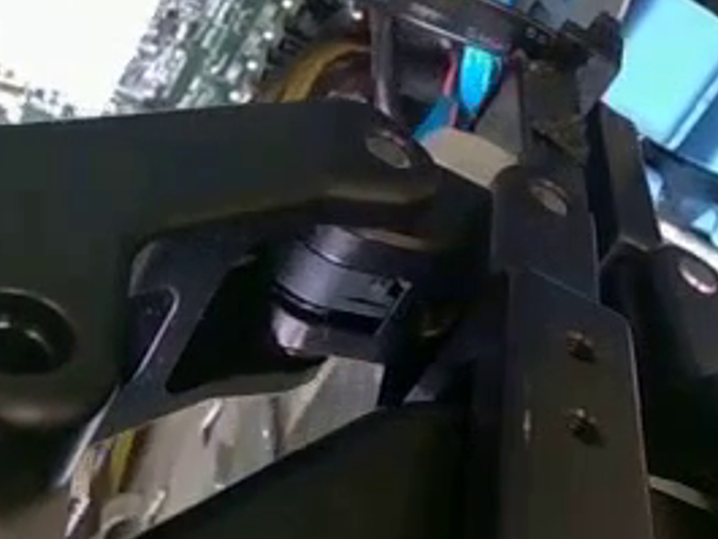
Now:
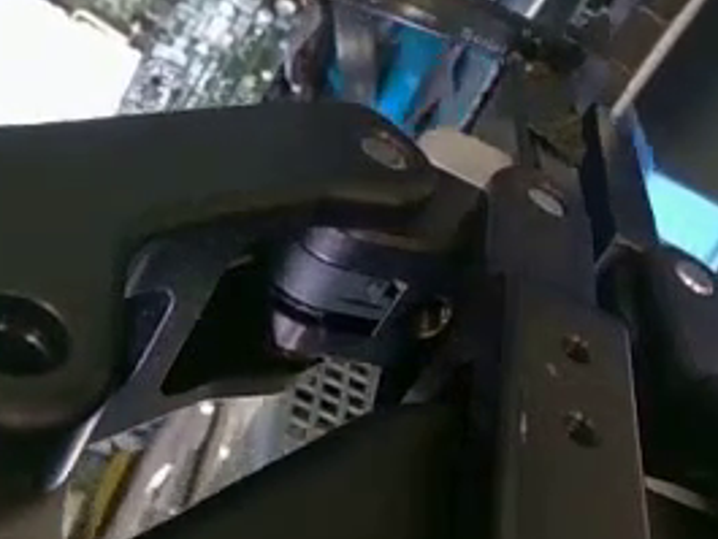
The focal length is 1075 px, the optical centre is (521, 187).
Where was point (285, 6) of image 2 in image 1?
out of view
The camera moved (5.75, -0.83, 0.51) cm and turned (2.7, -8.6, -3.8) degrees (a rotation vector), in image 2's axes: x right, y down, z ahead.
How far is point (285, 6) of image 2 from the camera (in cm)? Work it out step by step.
Same point in image 1: out of view, so can't triangulate
Depth: about 30.5 cm
